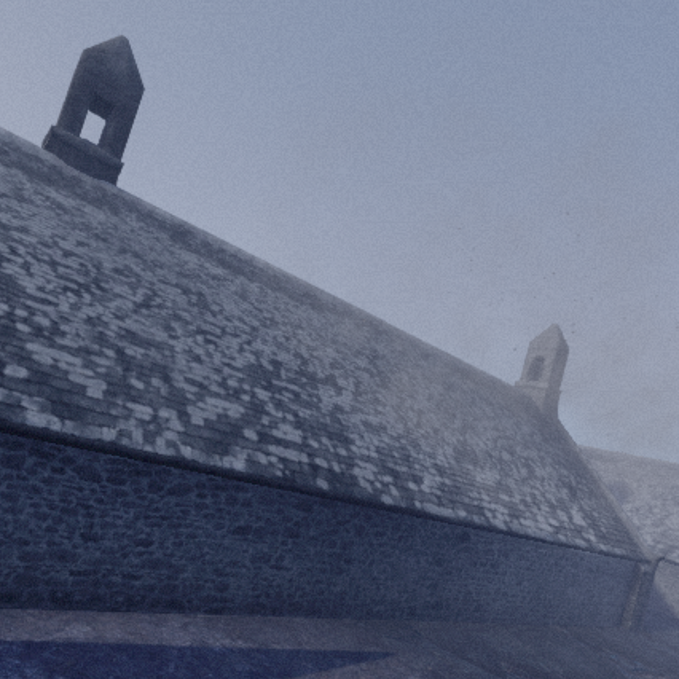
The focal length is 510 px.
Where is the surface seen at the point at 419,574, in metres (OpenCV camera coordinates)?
(2.15, 6.31, 12.97)

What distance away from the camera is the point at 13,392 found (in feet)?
26.1

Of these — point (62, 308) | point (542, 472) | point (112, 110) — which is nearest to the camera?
point (62, 308)

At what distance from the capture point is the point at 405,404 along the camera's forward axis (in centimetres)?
1660

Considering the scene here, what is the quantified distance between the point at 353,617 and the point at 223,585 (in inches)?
148

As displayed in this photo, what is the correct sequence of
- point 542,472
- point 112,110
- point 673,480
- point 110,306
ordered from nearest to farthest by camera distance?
point 110,306 → point 112,110 → point 542,472 → point 673,480

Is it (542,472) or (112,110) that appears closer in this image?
(112,110)

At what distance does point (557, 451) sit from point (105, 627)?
804 inches

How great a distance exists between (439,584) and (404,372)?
7.53 meters

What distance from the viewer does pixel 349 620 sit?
11.4m

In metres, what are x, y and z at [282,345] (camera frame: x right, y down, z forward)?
(-1.61, 0.25, 14.55)

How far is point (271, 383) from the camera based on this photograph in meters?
12.7

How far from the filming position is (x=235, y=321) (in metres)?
13.9

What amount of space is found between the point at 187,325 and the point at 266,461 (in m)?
4.06

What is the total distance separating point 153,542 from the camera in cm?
891

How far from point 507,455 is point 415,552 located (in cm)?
761

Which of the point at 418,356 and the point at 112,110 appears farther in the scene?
the point at 418,356

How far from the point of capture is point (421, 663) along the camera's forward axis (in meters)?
10.1

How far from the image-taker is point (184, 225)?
15832mm

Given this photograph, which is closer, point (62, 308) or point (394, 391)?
point (62, 308)

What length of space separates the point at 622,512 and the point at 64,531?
74.6 feet

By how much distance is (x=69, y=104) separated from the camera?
14203 millimetres

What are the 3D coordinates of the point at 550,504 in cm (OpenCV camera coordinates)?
(779, 616, 1832)
